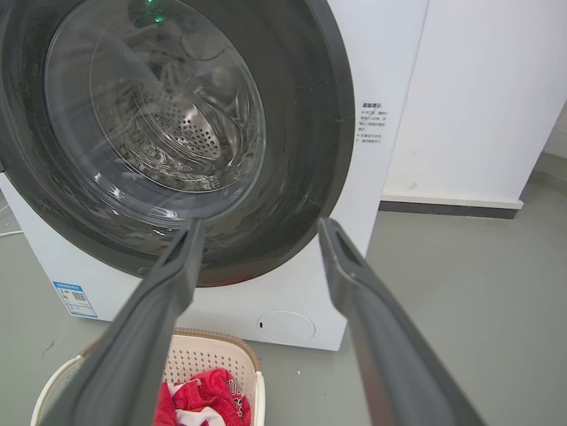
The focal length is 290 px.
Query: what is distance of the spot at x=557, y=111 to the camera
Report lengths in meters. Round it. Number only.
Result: 0.89
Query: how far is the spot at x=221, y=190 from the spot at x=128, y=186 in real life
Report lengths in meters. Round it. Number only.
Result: 0.16
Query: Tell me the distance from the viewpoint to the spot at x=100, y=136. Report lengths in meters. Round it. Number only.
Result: 0.42
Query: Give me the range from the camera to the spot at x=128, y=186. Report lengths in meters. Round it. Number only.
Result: 0.45
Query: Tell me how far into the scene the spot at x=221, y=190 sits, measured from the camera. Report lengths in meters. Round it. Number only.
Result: 0.45
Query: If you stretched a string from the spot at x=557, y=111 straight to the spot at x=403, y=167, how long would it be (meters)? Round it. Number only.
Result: 0.44
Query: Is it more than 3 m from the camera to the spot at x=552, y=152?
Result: No.
